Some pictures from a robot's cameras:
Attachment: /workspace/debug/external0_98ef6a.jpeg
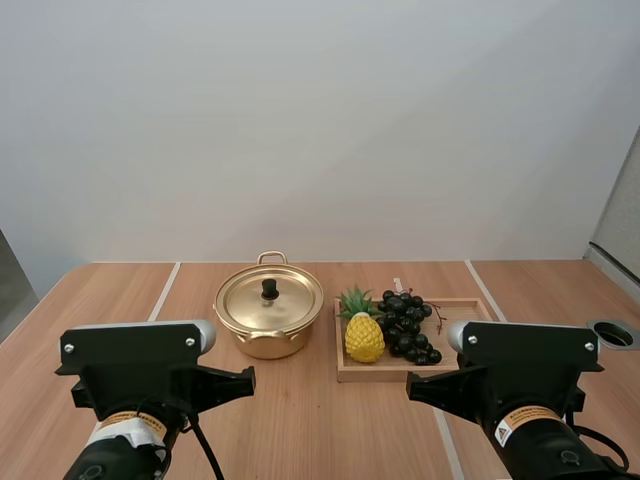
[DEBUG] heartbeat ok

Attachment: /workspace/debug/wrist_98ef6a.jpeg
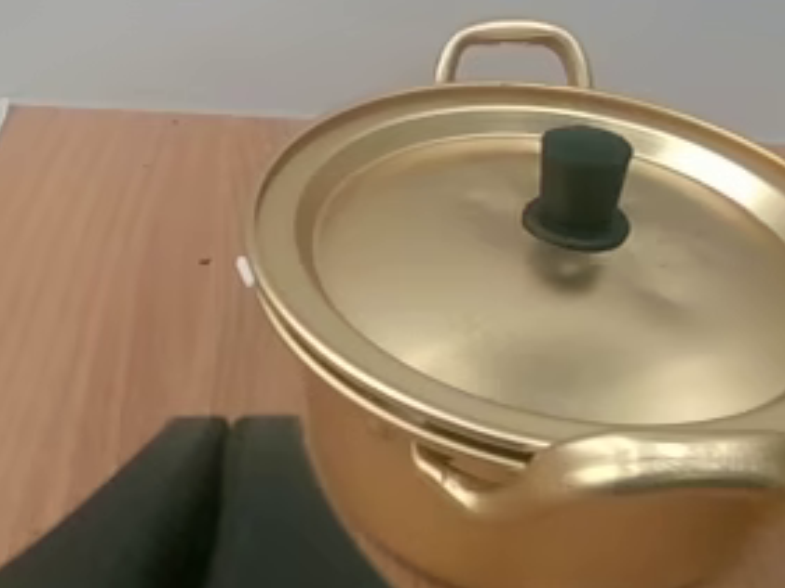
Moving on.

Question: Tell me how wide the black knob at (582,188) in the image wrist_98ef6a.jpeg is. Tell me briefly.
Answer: Best guess: 2 cm.

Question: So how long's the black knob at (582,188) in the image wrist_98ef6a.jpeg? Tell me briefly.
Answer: About 3 cm, I think.

